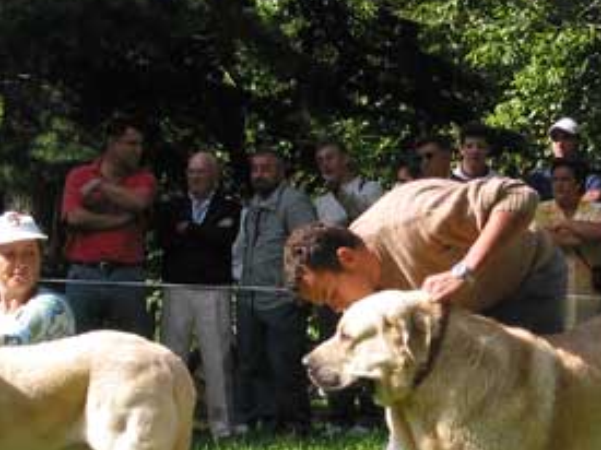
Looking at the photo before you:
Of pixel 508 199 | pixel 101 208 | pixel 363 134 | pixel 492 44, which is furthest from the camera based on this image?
pixel 492 44

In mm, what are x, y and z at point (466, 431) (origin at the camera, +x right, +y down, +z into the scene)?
(584, 726, 6452)

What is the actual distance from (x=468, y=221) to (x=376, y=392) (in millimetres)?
780

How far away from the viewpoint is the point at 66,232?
42.3 feet

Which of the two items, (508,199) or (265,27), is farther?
(265,27)

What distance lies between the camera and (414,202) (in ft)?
23.1

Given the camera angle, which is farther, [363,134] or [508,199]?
[363,134]

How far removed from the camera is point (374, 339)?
6426 millimetres

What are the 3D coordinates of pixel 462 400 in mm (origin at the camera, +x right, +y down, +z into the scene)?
(570, 619, 6465)

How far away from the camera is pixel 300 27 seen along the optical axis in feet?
56.5

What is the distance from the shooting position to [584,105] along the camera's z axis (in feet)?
75.3

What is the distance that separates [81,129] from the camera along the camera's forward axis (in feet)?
46.1

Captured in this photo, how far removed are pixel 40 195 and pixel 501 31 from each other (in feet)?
26.5

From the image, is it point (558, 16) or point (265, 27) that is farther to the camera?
point (558, 16)

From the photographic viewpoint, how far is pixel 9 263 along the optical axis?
7965 mm

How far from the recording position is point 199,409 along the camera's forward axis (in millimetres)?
15085

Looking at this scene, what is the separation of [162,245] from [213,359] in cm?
93

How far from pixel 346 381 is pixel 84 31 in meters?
7.50

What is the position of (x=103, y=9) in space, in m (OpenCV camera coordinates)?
(-1.43, -1.56, 13.45)

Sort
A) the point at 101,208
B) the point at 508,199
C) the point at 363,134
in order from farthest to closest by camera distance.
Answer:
the point at 363,134 → the point at 101,208 → the point at 508,199

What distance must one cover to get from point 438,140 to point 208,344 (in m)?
2.17

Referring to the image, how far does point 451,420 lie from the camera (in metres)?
6.45

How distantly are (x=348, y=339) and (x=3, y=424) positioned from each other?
1705 millimetres
